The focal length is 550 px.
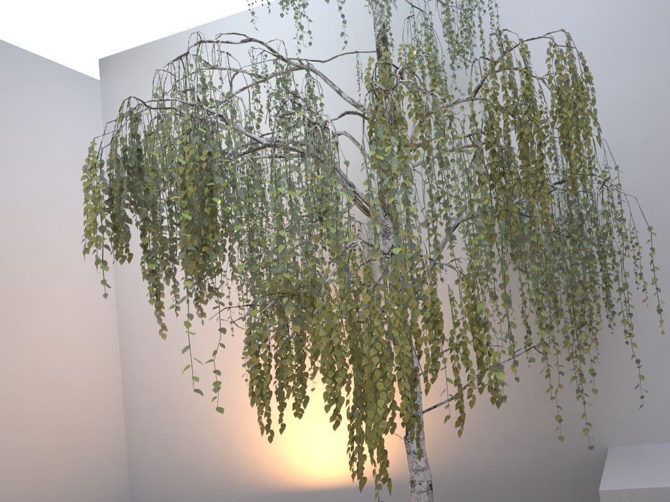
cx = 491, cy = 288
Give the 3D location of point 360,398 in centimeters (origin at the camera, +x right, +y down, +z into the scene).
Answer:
(-38, 32, 162)

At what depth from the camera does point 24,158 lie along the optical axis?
11.0ft

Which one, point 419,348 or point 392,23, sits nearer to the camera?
point 419,348

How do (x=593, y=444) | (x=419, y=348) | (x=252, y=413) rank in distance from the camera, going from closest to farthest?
(x=419, y=348)
(x=593, y=444)
(x=252, y=413)

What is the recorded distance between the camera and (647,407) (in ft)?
9.31

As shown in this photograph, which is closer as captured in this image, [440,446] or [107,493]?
[440,446]

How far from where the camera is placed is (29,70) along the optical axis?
3.44 metres

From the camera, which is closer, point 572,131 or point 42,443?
point 572,131

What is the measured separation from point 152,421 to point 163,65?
2.41 meters

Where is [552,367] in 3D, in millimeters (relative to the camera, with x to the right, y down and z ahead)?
(347, 427, 2975)

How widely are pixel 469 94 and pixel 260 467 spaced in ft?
8.73

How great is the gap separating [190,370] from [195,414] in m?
0.29

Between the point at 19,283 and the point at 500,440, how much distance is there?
117 inches

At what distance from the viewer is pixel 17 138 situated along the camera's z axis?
332cm

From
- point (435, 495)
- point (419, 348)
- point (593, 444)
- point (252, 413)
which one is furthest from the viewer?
point (252, 413)

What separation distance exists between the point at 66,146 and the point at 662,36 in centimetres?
376

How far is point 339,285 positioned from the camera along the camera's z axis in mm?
1659

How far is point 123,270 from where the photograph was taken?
12.4 feet

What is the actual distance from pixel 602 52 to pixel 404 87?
1.16 metres

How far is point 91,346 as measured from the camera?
3589 mm

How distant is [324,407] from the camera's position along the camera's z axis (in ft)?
4.96

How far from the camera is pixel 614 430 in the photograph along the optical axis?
2879 mm

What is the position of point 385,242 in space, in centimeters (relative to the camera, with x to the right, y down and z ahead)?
(-50, -22, 261)
